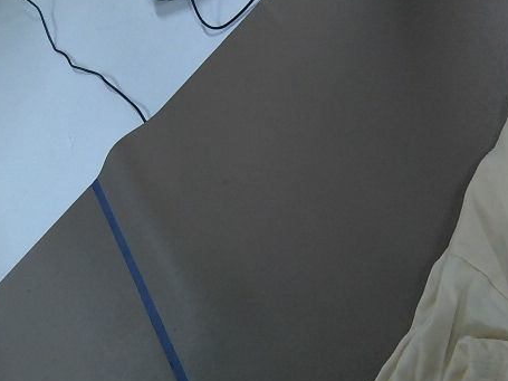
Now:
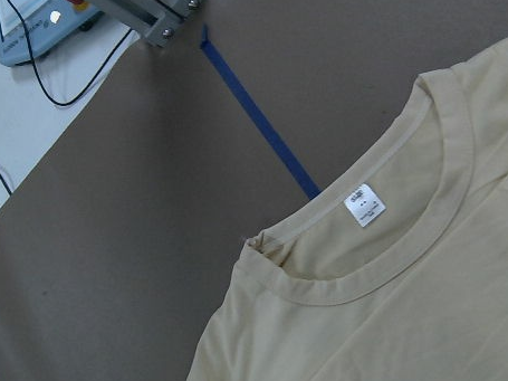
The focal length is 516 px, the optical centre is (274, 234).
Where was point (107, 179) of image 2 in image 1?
[316, 42]
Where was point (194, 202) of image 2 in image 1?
[444, 42]
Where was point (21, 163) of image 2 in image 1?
[161, 94]
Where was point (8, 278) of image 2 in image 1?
[176, 173]
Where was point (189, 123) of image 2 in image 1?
out of view
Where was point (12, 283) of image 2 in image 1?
[182, 177]
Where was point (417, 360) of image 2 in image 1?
out of view
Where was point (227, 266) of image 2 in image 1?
[497, 103]
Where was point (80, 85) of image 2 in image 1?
[238, 7]
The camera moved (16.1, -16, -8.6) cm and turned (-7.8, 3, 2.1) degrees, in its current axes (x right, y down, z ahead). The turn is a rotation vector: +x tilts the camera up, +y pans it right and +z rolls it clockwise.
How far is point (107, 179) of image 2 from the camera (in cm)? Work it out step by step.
Match in image 1: (316, 42)
Lens distortion: small
With the camera's turn undone = (316, 42) rotated by (7.8, -3, -2.1) degrees = (282, -43)
Parallax in y = -43 - 179 = -222 px
Pixels from centre = -43 - 234 = -277 px
Depth = (focal length * move down - pixels from centre * move ahead) / parallax = (516 * (-16) - (-277) * (-8.6)) / (-222) = (-8256 - 2382.2) / (-222) = -10638.2 / (-222) = 47.9 cm
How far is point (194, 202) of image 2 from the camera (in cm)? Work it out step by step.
Match in image 1: (444, 42)
Lens distortion: small
With the camera's turn undone = (444, 42) rotated by (7.8, -3, -2.1) degrees = (416, -45)
Parallax in y = -45 - 202 = -247 px
Pixels from centre = -45 - 234 = -279 px
Depth = (focal length * move down - pixels from centre * move ahead) / parallax = (516 * (-16) - (-279) * (-8.6)) / (-247) = (-8256 - 2399.4) / (-247) = -10655.4 / (-247) = 43.1 cm
